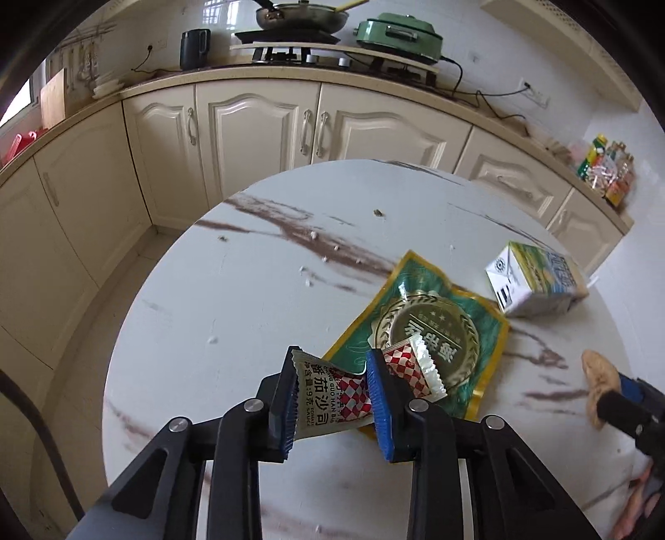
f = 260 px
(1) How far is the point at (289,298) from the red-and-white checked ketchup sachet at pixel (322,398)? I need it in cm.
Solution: 6.4 centimetres.
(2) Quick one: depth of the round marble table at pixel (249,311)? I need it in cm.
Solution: 13.9 centimetres.
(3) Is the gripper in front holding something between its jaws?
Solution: Yes, it is holding a small packet with red and white checks.
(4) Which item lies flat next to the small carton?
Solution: The green and gold pouch
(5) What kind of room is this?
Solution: A kitchen
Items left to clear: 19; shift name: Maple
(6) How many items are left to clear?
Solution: 19 items
